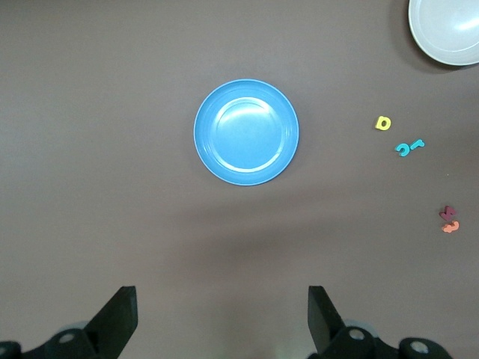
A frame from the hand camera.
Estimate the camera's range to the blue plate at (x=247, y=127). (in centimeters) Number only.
56.1
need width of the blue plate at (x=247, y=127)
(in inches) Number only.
7.7
